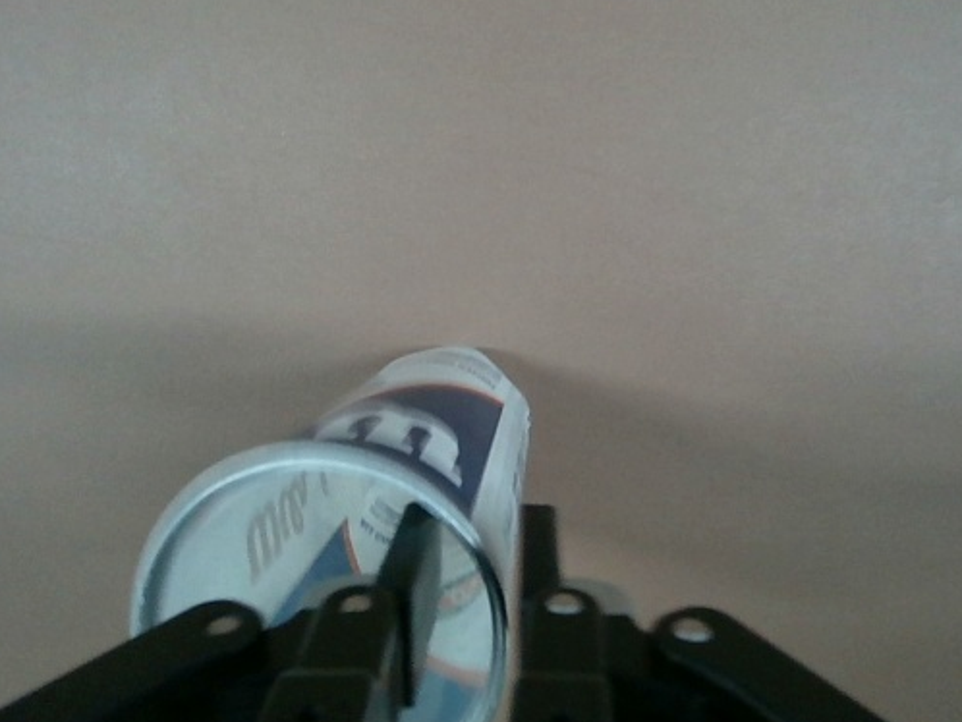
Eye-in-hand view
Euclidean distance, fingertips → the can at <452, 433> in m? Roughly is fine. Answer in JSON.
Answer:
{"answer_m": 0.04}
